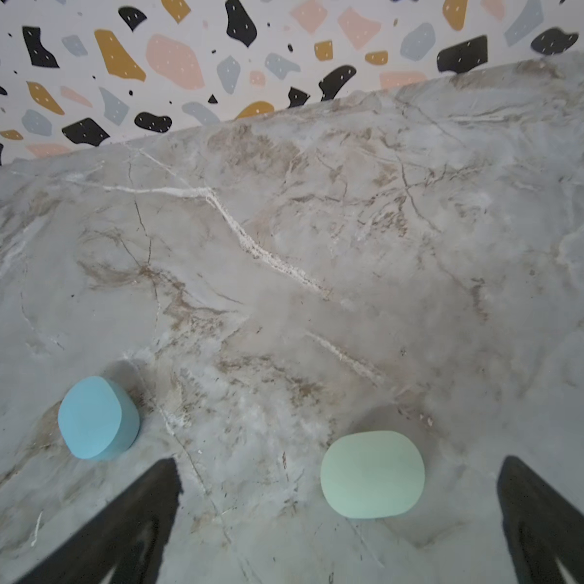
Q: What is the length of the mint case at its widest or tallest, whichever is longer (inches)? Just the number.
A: 2.4
